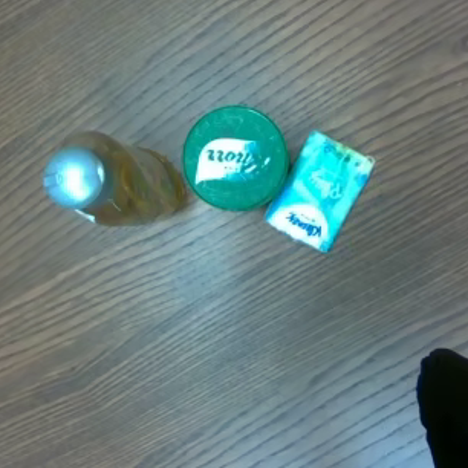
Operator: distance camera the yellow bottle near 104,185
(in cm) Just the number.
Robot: 23.8
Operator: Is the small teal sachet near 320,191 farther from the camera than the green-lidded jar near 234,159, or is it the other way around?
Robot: small teal sachet
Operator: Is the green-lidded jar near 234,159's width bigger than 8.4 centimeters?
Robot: No
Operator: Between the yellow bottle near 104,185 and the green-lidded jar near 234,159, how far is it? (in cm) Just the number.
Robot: 9.2
